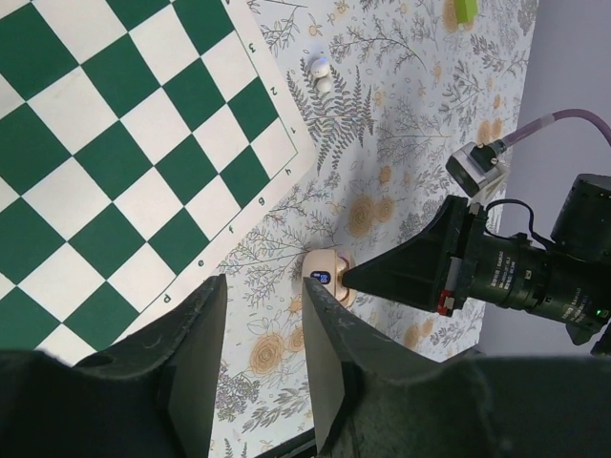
**Depth comparison between the point at (70, 58) and the point at (214, 97): which is farther?**
The point at (214, 97).

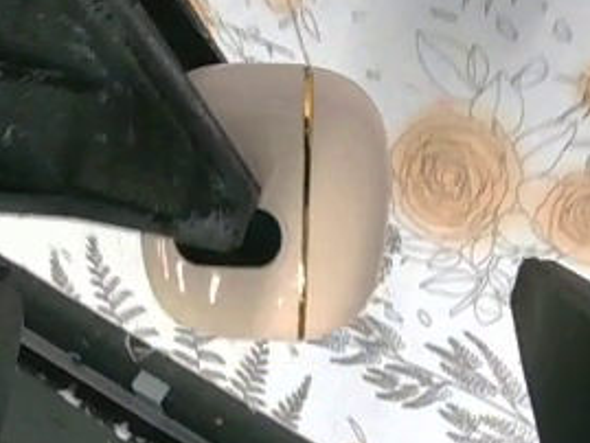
**Depth comparison between the point at (31, 75) and the point at (216, 23): which is farther?**
The point at (216, 23).

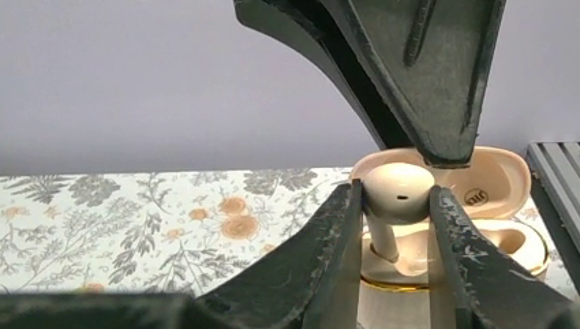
**Depth comparison between the point at (179, 202) and the point at (446, 48): which is farther?**
The point at (179, 202).

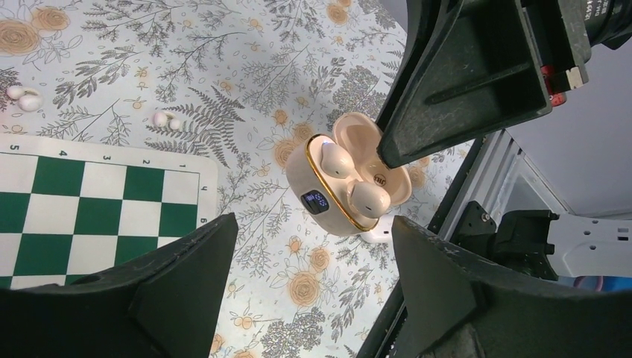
**Depth comparison between the point at (489, 154) and the point at (236, 277): which is farther?**
The point at (489, 154).

